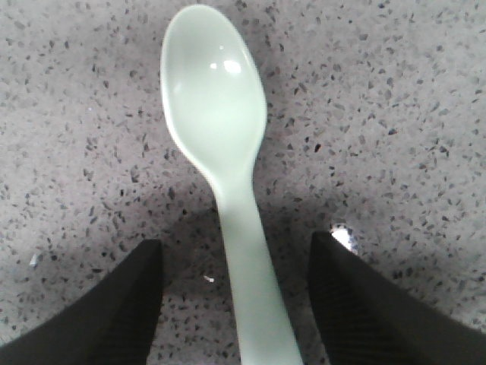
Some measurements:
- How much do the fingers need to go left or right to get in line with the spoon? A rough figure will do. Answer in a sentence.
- The lateral move that lines the hand up with the spoon is 6 millimetres left.
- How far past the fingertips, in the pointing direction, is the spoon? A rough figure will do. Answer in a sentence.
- To be level with the spoon, the gripper must still advance 11 millimetres.
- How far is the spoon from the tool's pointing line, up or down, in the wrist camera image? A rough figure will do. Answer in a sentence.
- The vertical component of the spoon's offset from the gripper axis, in the wrist image, is 51 millimetres up.
